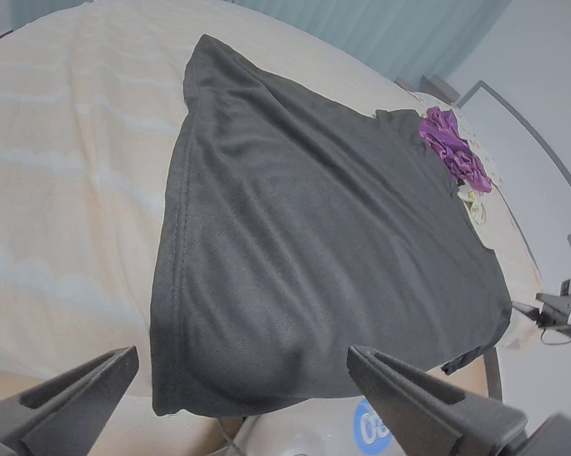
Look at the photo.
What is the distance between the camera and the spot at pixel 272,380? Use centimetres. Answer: 11.5 centimetres
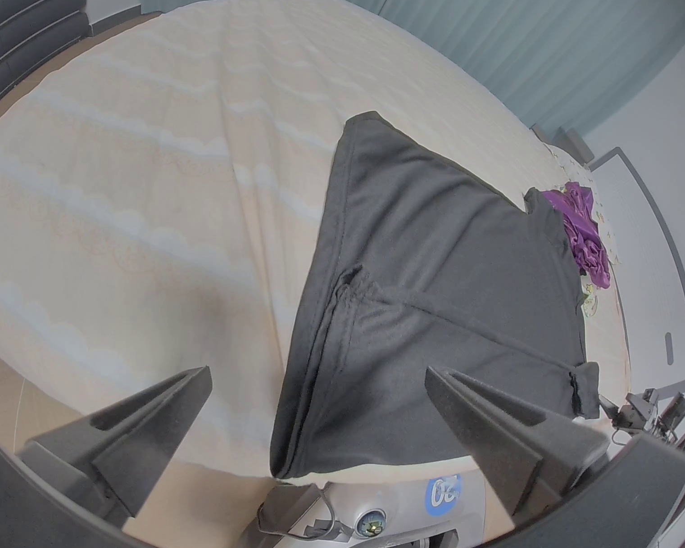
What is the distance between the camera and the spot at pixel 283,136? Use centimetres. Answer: 18.0 centimetres
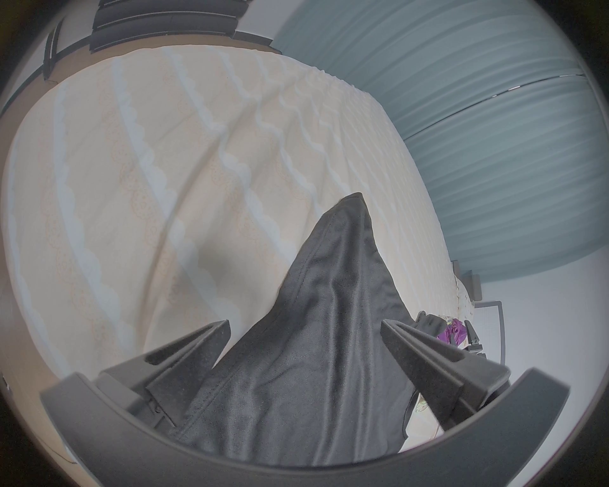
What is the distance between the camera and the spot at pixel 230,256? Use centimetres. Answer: 12.8 centimetres
